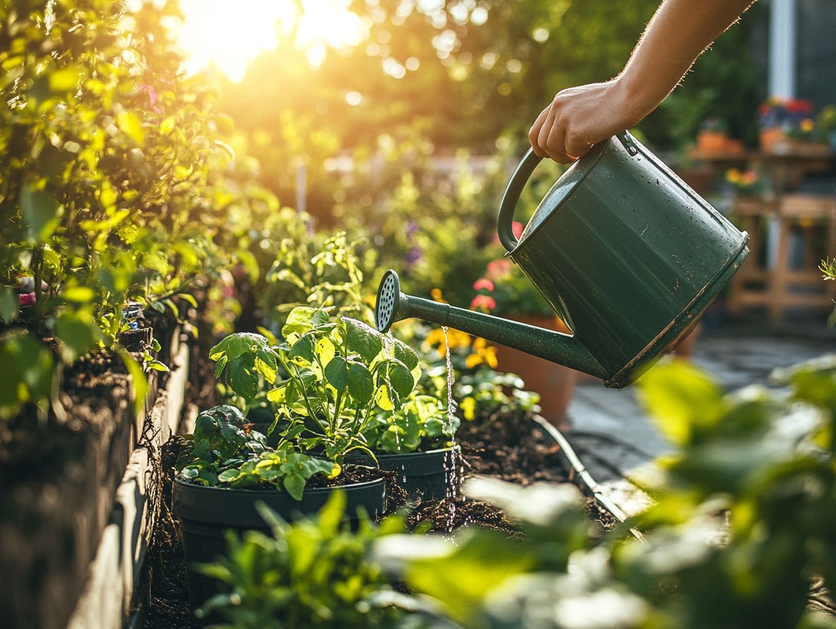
Question: In this picture, how far from the camera is the watering can spout in meters? Format: JSON
Answer: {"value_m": 1.41}

Question: depth from camera for the point at (0, 150)
Measure in meters. Format: JSON
Answer: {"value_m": 1.09}

Question: What's the depth of the leafy green plant at (334, 384) in this frame in meters? Format: JSON
Answer: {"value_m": 1.27}

Question: How far back from the lens is the terracotta flower pot at (541, 371) in meters? Format: JSON
Answer: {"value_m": 2.22}

Question: Estimate how far from the lens the green watering can is. Measure in meters. Format: JSON
Answer: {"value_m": 1.36}

Question: Can you tell if the point at (759, 524) is closer to the camera than the point at (606, 169)? Format: JSON
Answer: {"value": true}

Question: What's the depth of the black plastic plant pot at (245, 517) in this frame in meters? Format: JSON
Answer: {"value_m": 1.20}

